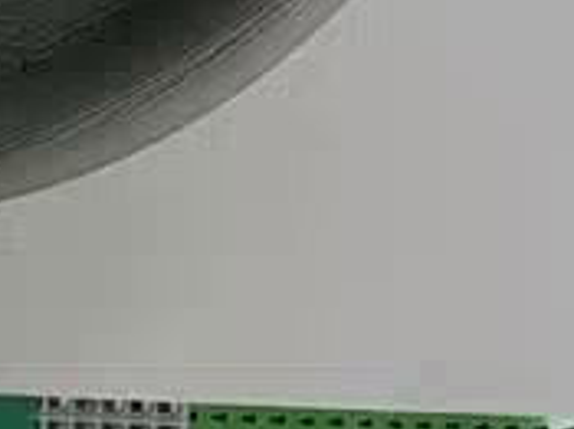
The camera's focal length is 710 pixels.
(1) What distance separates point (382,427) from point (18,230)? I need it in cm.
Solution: ~103.8 centimeters
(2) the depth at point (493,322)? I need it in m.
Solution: Depth: 0.343 meters.
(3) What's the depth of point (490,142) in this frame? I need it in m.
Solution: Somewhere near 0.338 meters.
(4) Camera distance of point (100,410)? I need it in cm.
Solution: The camera is 104.6 centimeters from point (100,410).
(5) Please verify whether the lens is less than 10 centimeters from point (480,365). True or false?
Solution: False.
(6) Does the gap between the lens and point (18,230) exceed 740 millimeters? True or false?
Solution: False.
